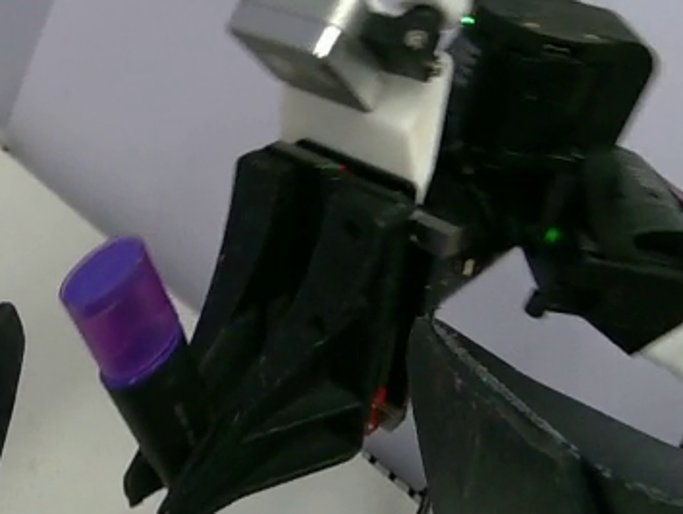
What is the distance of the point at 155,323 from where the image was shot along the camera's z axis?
19.6cm

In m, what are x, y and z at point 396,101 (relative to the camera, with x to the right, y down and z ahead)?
(0.017, -0.049, 0.240)

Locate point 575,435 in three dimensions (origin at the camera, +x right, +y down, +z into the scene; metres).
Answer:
(0.027, 0.021, 0.093)

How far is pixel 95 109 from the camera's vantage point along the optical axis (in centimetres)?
89.4

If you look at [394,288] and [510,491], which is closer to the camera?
[510,491]

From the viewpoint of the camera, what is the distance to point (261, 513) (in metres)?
0.755

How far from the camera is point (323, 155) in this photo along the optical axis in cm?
26.4

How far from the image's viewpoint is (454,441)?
0.395 ft

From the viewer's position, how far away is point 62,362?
0.737 metres

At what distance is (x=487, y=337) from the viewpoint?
2.784ft

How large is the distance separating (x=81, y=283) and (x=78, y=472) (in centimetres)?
54.7

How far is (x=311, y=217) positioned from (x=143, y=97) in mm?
672

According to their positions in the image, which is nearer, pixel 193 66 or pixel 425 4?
pixel 425 4

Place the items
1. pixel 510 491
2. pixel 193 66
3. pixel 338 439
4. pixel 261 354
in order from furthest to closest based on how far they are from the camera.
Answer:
pixel 193 66 > pixel 338 439 > pixel 261 354 > pixel 510 491

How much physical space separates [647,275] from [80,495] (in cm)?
52.7

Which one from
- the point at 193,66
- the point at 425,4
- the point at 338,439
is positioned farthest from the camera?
the point at 193,66

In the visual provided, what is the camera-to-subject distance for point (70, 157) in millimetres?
931

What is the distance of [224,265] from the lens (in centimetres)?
26.0

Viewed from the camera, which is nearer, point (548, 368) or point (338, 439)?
point (338, 439)

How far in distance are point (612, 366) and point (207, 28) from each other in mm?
557

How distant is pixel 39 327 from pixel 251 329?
56.6cm

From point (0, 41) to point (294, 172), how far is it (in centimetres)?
70.7

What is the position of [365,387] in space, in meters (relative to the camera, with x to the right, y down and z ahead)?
(0.008, 0.045, 0.265)
